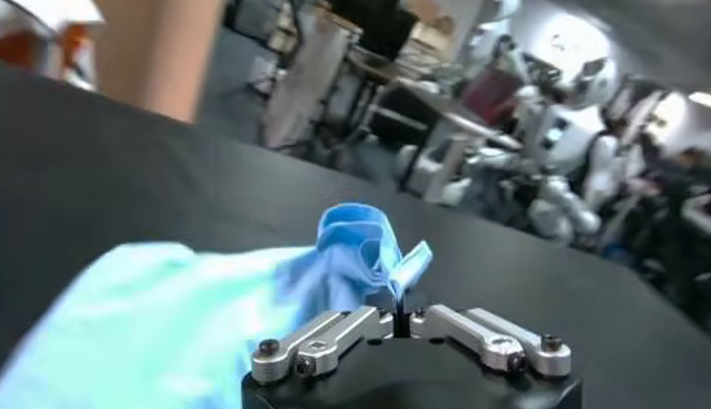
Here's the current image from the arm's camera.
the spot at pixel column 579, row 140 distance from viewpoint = 1.85 m
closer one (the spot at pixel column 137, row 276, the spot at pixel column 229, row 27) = The spot at pixel column 137, row 276
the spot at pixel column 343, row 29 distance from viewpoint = 2.23 m
